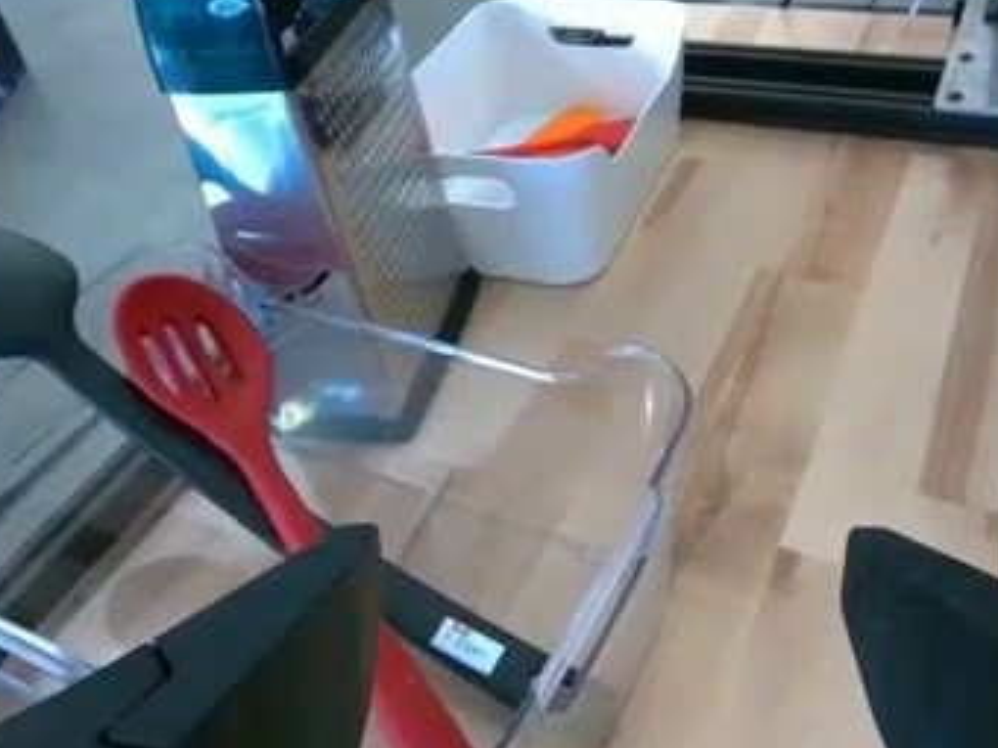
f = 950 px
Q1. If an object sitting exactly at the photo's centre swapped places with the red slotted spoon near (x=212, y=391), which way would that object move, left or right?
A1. left

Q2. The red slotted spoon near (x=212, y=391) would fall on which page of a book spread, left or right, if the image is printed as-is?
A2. left

